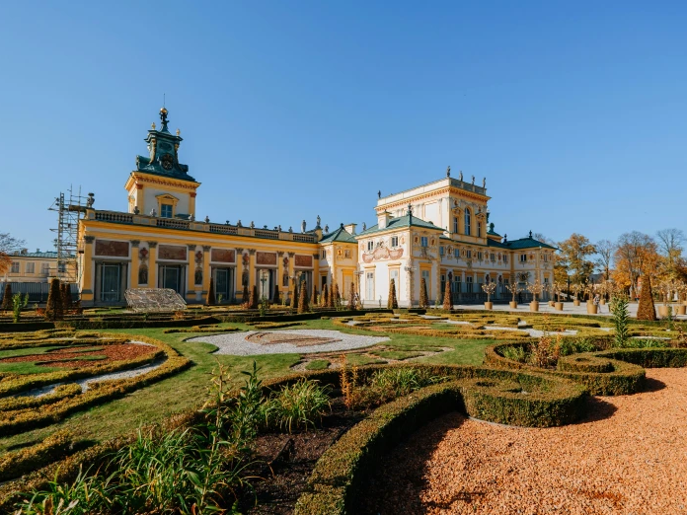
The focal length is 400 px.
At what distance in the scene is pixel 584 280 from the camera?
56.2 meters

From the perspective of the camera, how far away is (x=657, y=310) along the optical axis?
102 ft

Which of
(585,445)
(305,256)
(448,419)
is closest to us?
(585,445)

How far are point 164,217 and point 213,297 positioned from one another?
8.73 m

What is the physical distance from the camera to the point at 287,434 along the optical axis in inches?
190

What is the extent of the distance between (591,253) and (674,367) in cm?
5665

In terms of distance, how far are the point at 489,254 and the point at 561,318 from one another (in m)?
26.1

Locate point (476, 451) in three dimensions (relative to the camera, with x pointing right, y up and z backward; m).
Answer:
(1.60, -2.36, -4.88)

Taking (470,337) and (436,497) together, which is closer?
(436,497)

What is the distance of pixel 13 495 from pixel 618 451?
239 inches

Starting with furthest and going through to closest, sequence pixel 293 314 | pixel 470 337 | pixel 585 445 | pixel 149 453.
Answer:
pixel 293 314 → pixel 470 337 → pixel 585 445 → pixel 149 453

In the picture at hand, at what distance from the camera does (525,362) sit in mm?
8980

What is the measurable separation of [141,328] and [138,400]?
1137cm

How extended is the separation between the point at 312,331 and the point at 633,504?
12687 millimetres

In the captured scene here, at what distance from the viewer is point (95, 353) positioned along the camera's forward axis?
401 inches

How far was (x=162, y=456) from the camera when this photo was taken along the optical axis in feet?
11.0

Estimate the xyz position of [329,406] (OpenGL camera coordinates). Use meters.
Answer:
(-0.21, -2.12, -5.60)

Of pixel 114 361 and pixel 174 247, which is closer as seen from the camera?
pixel 114 361

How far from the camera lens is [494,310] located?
2848 cm

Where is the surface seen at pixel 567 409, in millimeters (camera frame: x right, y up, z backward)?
(3134, -2146, -5703)

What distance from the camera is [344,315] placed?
919 inches

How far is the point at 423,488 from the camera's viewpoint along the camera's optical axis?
402cm
